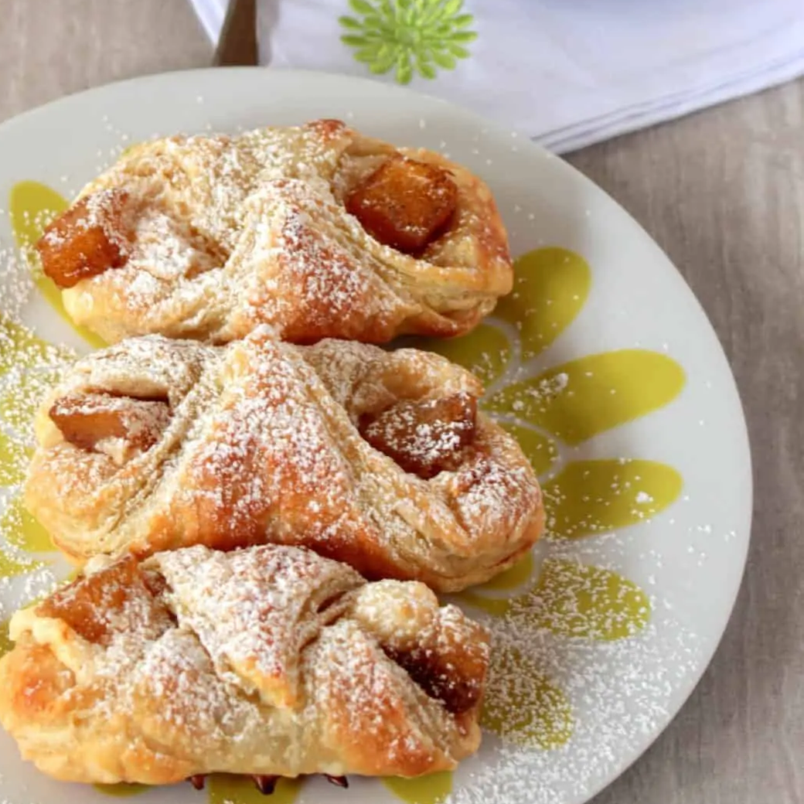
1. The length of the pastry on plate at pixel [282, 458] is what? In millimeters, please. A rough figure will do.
about 99 mm
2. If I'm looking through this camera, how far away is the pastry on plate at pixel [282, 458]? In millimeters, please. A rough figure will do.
about 510 mm
